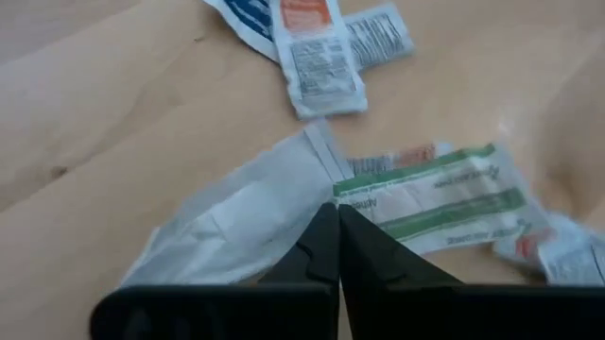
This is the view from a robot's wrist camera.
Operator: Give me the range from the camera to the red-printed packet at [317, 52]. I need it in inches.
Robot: Roughly 4.9 inches
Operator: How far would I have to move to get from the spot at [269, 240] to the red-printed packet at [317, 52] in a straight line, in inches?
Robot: Roughly 3.0 inches
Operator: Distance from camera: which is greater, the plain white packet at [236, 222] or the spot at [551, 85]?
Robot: The spot at [551, 85]
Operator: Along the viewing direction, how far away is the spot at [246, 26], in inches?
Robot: Roughly 4.9 inches
